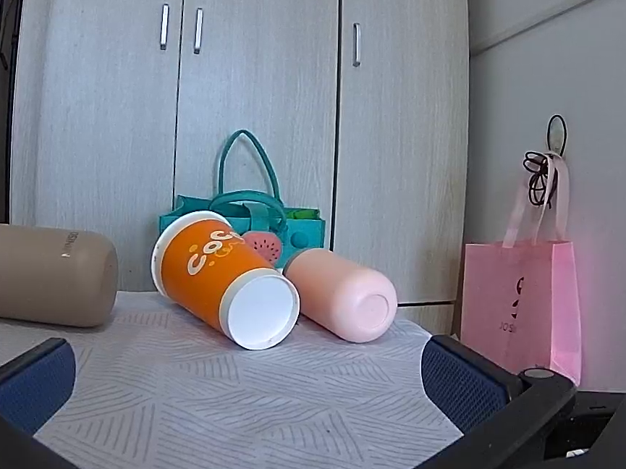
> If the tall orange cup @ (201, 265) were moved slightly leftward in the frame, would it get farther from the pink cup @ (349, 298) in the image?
Yes
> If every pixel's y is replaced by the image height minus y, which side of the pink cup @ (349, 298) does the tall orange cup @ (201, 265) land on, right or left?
Left
